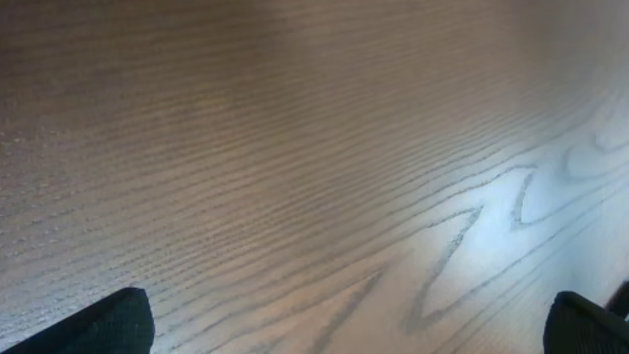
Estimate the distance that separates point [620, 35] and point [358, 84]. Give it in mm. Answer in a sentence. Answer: Point [620, 35] and point [358, 84] sit about 433 mm from each other.
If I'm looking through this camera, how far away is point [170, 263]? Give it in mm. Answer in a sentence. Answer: The distance from the camera to point [170, 263] is 200 mm.
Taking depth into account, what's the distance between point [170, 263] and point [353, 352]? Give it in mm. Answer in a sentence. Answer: The real-world distance between point [170, 263] and point [353, 352] is approximately 128 mm.
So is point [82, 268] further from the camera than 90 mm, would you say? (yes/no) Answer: yes
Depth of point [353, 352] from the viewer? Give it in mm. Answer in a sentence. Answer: The camera sees point [353, 352] at a depth of 263 mm.
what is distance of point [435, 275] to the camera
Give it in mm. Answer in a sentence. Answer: Point [435, 275] has a depth from the camera of 304 mm.
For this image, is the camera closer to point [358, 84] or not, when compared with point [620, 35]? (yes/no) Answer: yes
